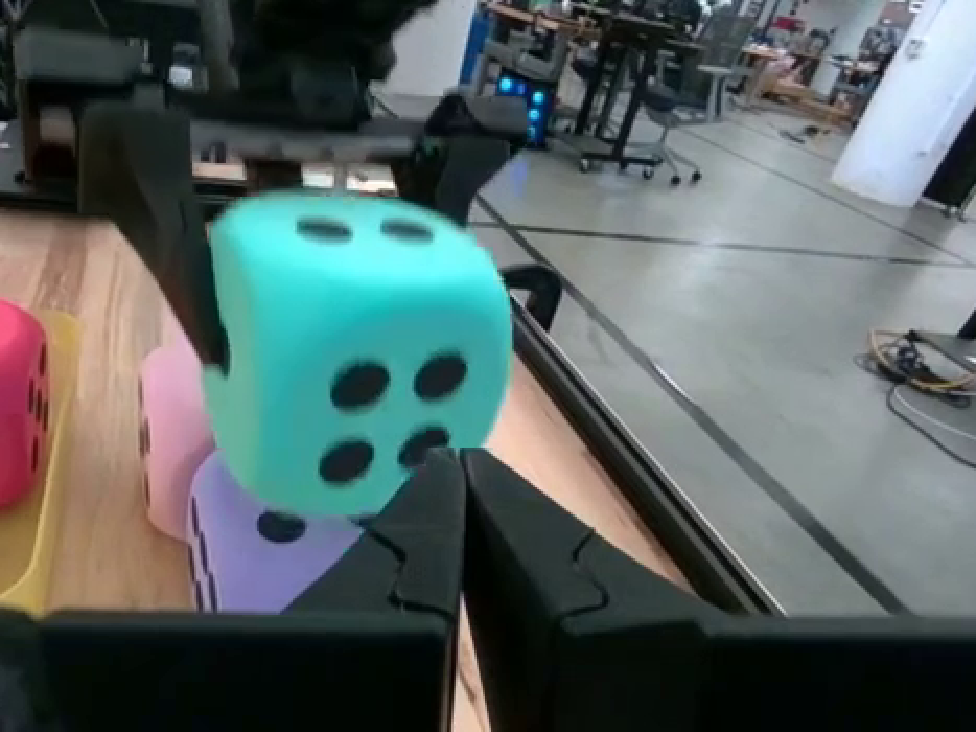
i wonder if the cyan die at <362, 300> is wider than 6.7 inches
No
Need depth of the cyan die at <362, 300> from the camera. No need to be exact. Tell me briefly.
The cyan die at <362, 300> sits about 7 inches away.
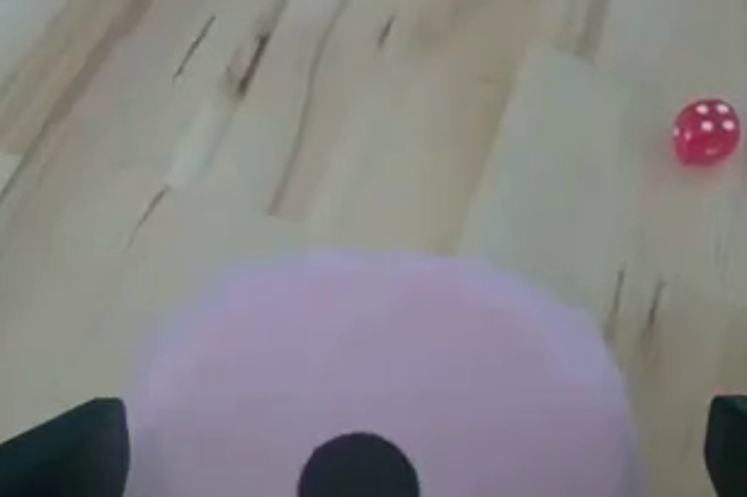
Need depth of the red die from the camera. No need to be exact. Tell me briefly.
The red die sits about 9 inches away.
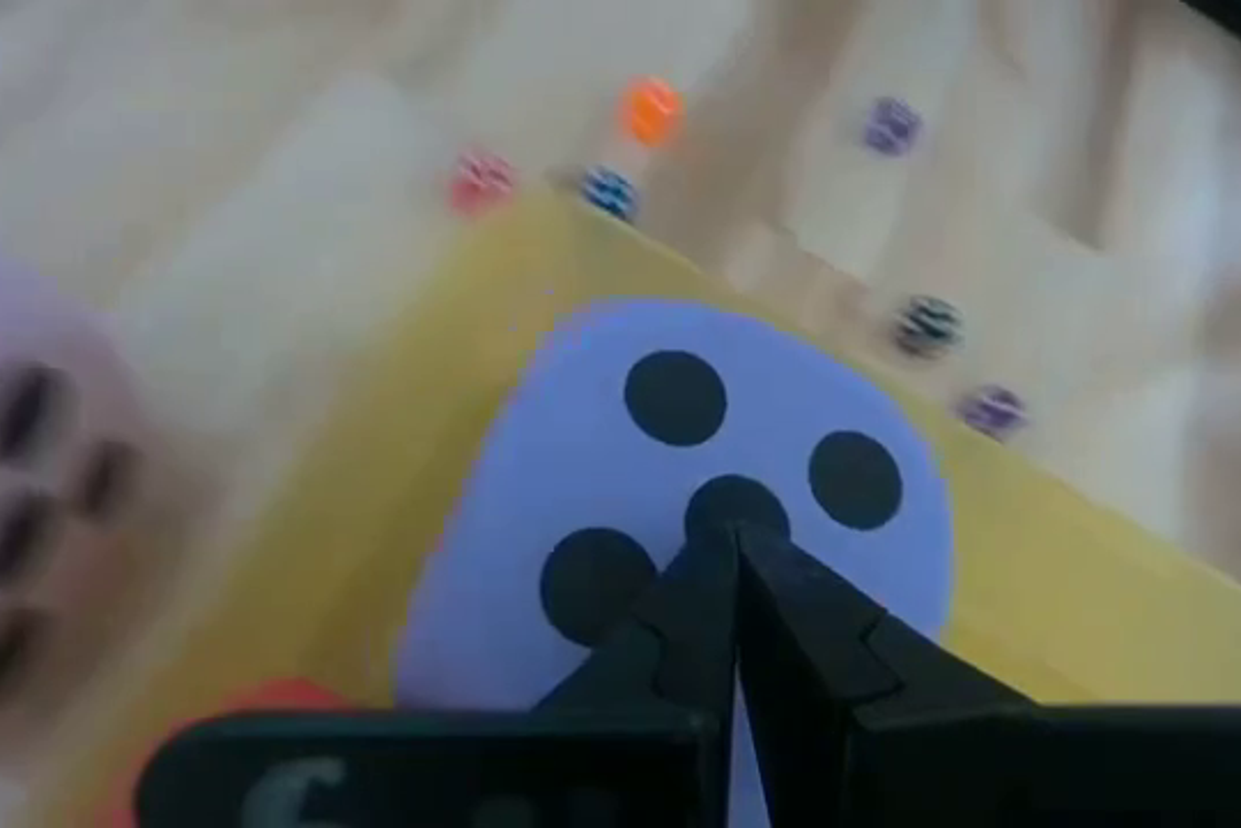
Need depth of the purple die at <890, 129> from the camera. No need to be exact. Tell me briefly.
The purple die at <890, 129> sits about 11 inches away.
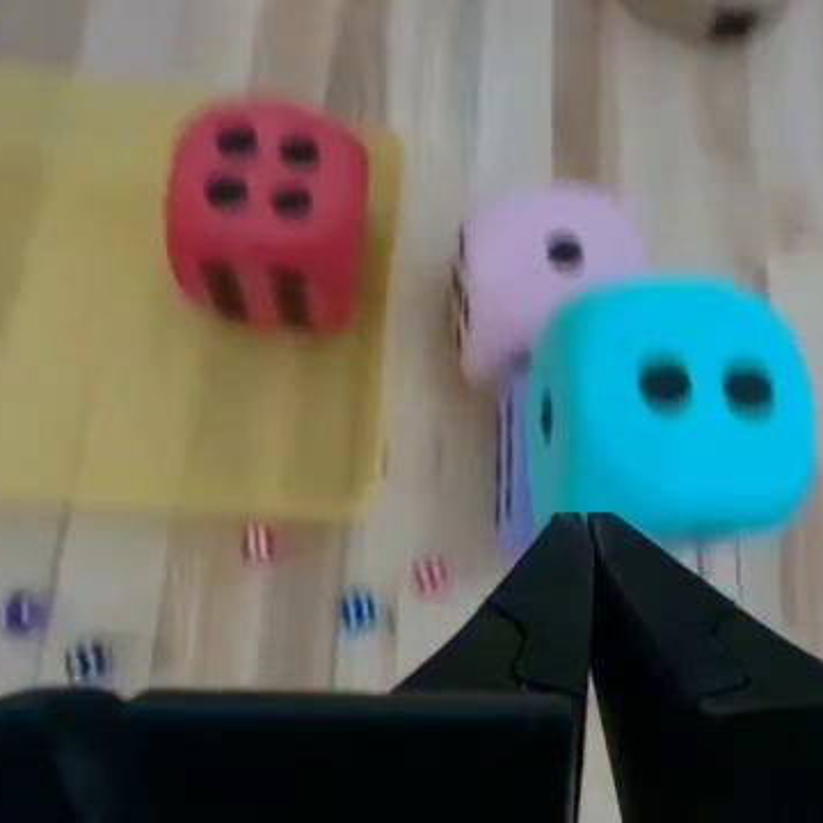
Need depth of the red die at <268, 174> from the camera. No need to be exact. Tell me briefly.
The red die at <268, 174> sits about 12 inches away.
